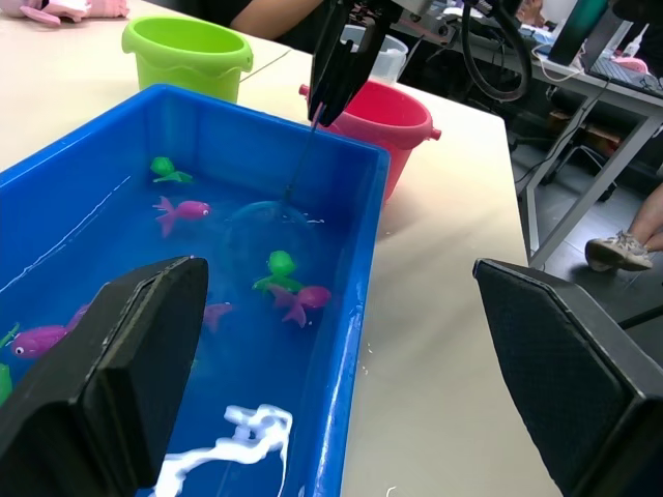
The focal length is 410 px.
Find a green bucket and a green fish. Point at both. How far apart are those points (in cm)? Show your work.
Green bucket: at (192, 54), depth ≈ 36.0 cm
Green fish: at (282, 264), depth ≈ 26.9 cm
Offset in the image plane ≈ 20.4 cm
Depth offset = 36.0 − 26.9 = 9.1 cm
Straight-line distance = √(offset in the image plane² + depth offset²) = √(20.4² + 9.1²) = 22.3 cm
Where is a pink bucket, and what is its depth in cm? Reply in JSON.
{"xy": [380, 128], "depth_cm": 33.2}
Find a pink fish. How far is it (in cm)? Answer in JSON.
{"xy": [192, 209], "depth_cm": 30.4}
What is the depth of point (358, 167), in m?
0.321
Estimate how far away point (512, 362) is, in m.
0.084
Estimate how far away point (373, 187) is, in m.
0.277
